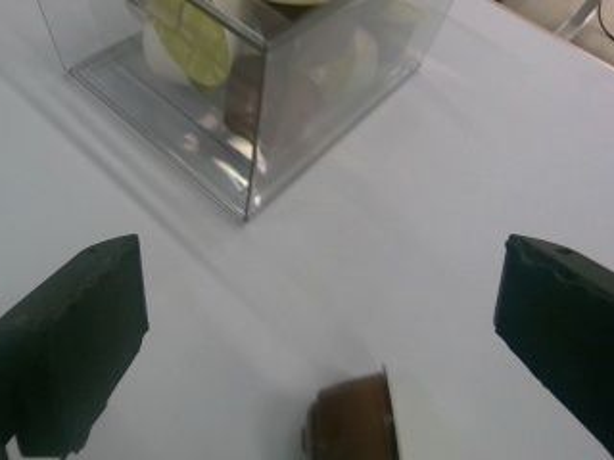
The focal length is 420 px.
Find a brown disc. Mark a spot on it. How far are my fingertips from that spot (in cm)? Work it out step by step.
Where the fingertips would meet: at (315, 261), depth ~ 11.2 cm
Brown disc: at (350, 420), depth ~ 14.7 cm
Ahead = object depth - fingertip depth = 14.7 - 11.2 = 3.5 cm
Right of the fingertips ~ 1.5 cm
Down from the fingertips ~ 5.9 cm
Straight-line distance = sqrt(ahead**2 + right**2 + down**2) = sqrt(3.5**2 + 1.5**2 + 5.9**2) = 7.0 cm
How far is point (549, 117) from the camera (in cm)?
30.0
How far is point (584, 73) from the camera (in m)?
0.330
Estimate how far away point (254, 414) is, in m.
0.180
